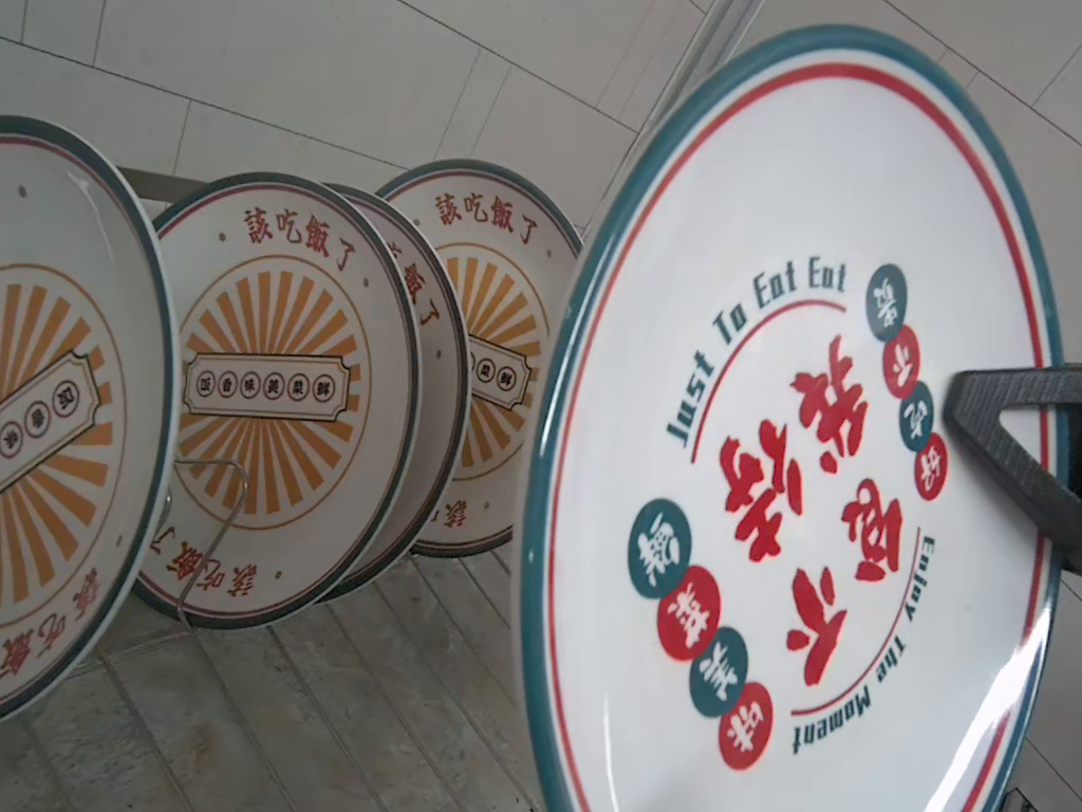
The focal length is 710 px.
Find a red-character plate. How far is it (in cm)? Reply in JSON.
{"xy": [285, 279], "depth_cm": 31.2}
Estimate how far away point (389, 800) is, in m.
0.33
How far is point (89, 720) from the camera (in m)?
0.28
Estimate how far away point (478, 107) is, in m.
0.68
